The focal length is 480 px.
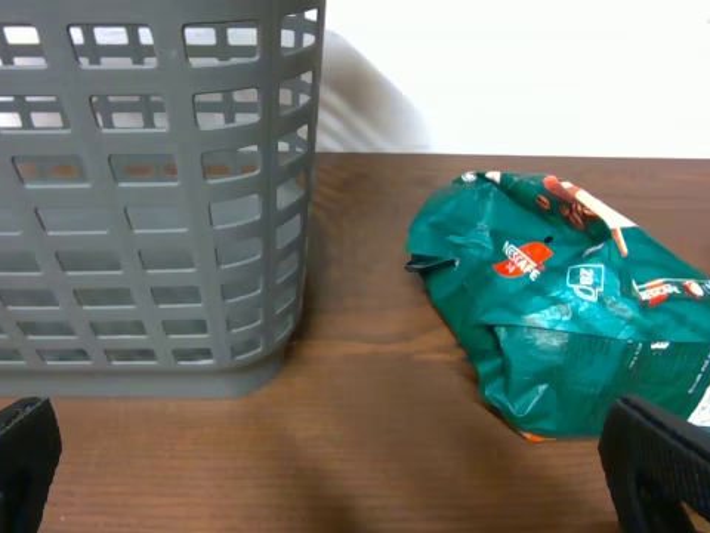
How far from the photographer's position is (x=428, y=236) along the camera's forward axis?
33.6cm

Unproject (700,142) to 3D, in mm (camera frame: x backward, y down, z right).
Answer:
(-618, -157, 439)

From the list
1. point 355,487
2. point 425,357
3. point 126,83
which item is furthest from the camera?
point 425,357

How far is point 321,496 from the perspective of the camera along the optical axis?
0.826ft

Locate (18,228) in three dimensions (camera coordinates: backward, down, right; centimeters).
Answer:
(-20.4, -1.7, -14.8)

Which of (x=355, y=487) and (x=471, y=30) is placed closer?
(x=355, y=487)

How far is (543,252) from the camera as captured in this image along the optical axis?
29.3cm

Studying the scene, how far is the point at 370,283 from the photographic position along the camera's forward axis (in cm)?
39.9

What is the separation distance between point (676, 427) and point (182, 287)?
8.22 inches

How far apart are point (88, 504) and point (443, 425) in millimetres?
199

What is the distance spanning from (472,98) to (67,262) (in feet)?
1.64

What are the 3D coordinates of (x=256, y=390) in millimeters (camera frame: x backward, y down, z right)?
(-306, 79, -63)

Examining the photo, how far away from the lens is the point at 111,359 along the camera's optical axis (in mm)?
267

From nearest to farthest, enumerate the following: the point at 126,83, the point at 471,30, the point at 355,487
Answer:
the point at 126,83 < the point at 355,487 < the point at 471,30

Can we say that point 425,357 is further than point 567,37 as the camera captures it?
No

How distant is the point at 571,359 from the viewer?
0.24m

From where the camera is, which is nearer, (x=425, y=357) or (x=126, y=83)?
(x=126, y=83)

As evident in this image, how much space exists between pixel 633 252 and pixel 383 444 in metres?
0.17

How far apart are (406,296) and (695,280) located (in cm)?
19.2

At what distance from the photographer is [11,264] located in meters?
0.22

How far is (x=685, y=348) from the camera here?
239 millimetres

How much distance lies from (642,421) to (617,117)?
24.40 inches

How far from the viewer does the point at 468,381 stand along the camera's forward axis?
1.044ft
